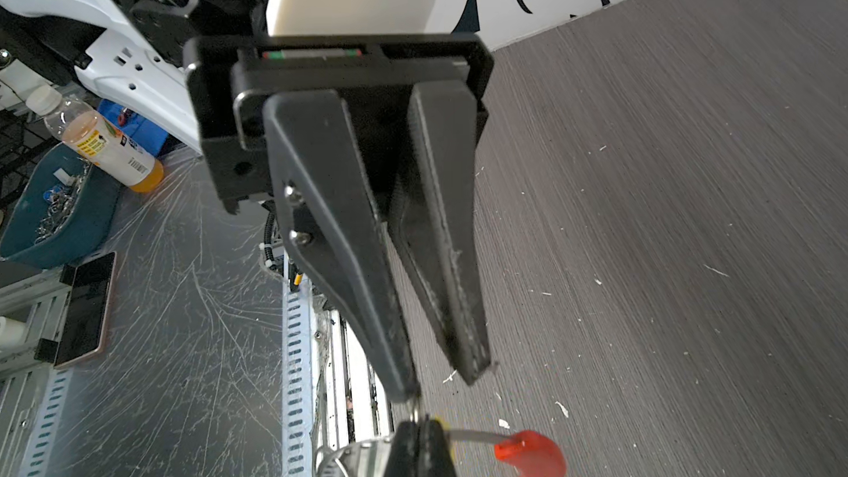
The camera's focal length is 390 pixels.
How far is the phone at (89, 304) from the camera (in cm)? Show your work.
Real size ≈ 16.1 cm
Opposite edges: (77, 362), (101, 255)
Size in the image = √((101 - 77)² + (362 - 255)²) = 110 px
Depth = focal length × real size / size in the image = 390 × 16.1 / 110 = 57.1 cm
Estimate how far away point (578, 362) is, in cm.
40.5
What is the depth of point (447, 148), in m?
0.12
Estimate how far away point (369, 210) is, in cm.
10.5
